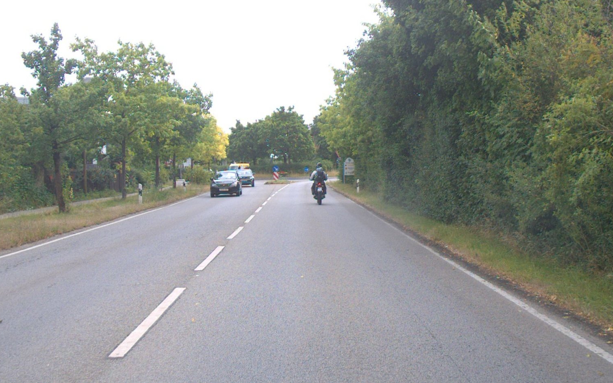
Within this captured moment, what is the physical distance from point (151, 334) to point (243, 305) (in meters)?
1.47

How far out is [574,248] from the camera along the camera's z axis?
32.7 feet

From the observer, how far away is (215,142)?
195 ft

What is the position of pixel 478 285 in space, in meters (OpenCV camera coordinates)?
(2.34, 1.21, 8.95)

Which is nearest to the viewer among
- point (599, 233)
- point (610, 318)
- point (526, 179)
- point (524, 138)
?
point (610, 318)

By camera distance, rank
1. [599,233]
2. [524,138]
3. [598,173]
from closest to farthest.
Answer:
[598,173]
[599,233]
[524,138]

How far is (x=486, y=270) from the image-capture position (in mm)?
10276

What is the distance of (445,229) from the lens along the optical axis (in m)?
15.1

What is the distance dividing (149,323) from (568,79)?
7234 mm

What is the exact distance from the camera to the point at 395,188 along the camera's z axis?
2548cm

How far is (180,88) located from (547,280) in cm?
3533

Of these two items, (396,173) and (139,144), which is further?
(139,144)

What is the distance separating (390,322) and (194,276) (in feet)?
12.0

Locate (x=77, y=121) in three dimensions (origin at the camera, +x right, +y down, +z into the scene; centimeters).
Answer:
(-787, -230, 2258)

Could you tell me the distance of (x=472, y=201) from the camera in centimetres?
1523

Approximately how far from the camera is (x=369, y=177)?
42661 mm

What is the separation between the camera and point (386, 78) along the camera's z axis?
2112 centimetres

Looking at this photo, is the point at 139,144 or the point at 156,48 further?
the point at 139,144

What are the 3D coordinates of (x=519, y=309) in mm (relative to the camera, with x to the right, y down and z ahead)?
(2397, 1265, 7414)

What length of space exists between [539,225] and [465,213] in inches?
186

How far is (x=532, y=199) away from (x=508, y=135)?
189 cm

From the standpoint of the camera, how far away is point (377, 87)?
831 inches

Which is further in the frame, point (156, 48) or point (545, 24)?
point (156, 48)
